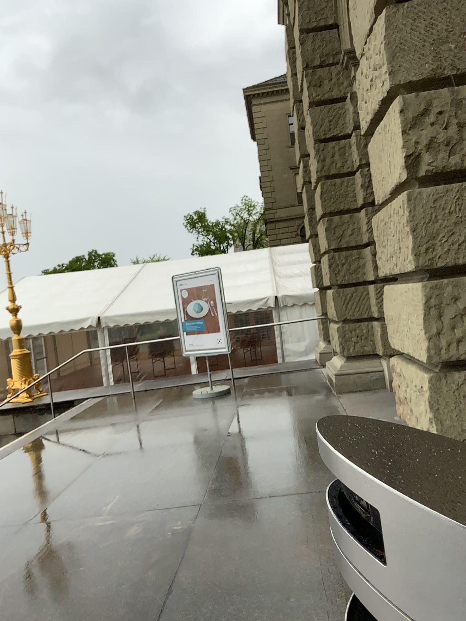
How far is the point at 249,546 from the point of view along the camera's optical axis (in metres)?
3.09

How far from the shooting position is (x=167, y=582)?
2826 millimetres

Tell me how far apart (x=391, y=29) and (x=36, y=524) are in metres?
4.12

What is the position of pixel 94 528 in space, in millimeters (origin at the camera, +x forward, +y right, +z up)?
(3658, -981, -1552)

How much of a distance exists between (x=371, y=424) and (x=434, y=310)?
2.06 metres

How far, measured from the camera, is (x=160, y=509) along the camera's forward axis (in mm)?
3850

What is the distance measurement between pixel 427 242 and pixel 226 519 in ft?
7.25

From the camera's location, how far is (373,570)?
596mm

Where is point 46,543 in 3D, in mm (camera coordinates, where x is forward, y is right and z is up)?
(3545, -1282, -1603)

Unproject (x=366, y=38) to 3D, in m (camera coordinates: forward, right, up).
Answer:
(3.28, 0.84, 1.71)

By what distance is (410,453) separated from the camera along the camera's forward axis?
73 centimetres

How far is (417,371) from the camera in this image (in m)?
2.88

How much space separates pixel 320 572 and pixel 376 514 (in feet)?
7.40

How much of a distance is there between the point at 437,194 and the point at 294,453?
108 inches

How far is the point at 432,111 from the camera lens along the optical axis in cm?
277

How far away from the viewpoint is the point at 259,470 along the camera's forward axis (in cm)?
435

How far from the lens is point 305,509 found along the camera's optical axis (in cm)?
350
